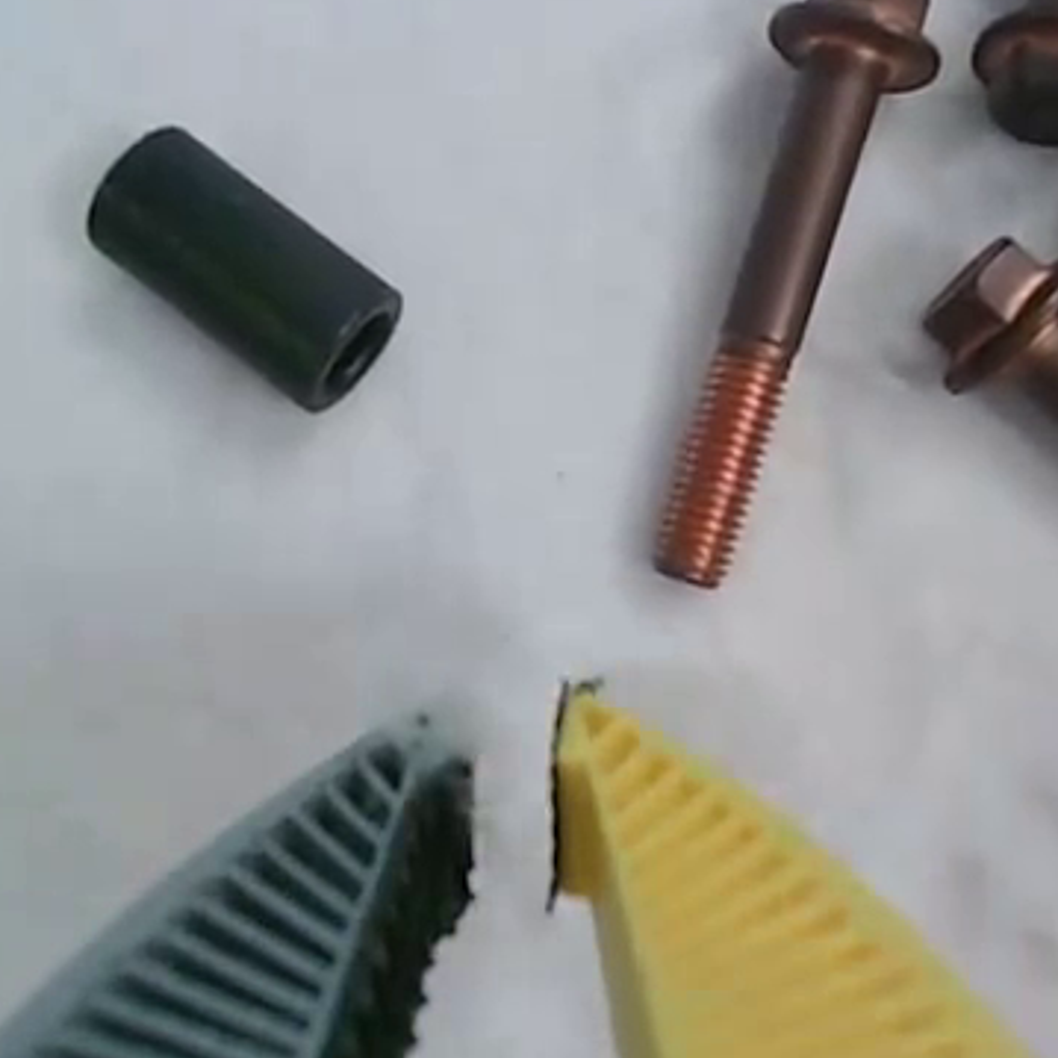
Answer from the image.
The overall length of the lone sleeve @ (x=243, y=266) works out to 3.8 cm.
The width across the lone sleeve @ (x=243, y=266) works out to 1.8 cm.
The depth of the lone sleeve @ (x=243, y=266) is 15.7 cm.
